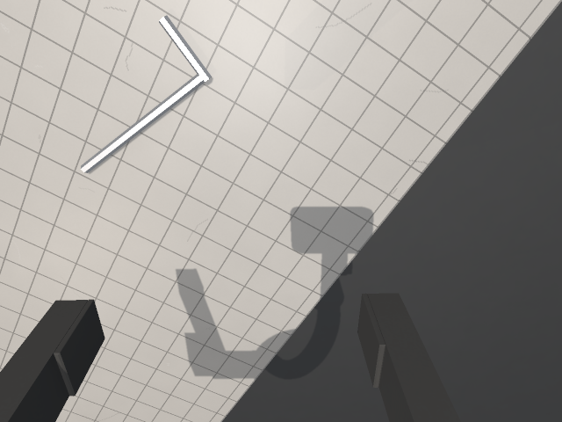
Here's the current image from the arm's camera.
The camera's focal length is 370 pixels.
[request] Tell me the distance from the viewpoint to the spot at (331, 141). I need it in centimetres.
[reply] about 19.4 cm
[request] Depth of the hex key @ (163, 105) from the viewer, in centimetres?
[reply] about 18.2 cm
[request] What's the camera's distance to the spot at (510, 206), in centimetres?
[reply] about 110.3 cm
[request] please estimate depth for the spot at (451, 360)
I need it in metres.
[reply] about 1.372 m
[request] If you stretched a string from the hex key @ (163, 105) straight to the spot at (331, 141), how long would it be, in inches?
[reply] about 3.4 in
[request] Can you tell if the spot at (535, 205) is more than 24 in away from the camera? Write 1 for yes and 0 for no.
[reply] 1
